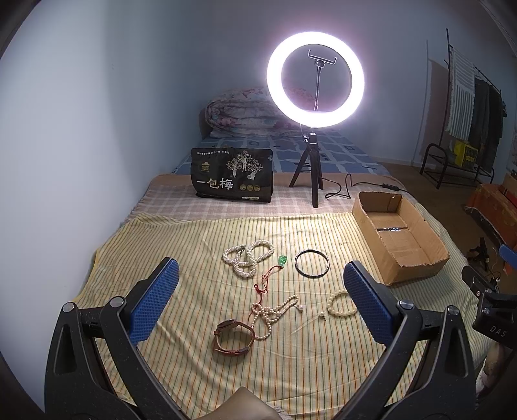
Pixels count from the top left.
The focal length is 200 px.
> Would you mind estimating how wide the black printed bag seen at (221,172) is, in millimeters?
Close to 144 mm.
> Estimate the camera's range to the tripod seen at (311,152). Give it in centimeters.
Close to 52.5 cm.
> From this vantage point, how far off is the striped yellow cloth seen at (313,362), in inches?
8.4 in.
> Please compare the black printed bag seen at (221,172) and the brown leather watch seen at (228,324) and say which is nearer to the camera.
The brown leather watch, I think.
